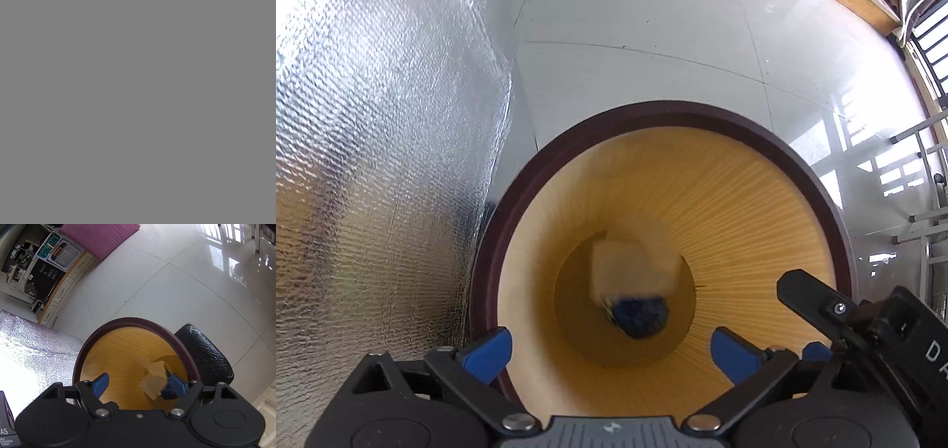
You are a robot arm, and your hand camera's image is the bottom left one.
**Depth estimate for the black crinkled bag at <207, 355>, please. Measure in m. Roughly is fine.**
around 0.37 m

**How much more remote from the camera is the spot at <164, 249> than the spot at <78, 370>? Measure in m. Roughly is fine.**
around 0.68 m

**Tell me the distance from the viewpoint to the purple mattress at <99, 236>. Measure in m. Roughly is fine.**
around 1.07 m

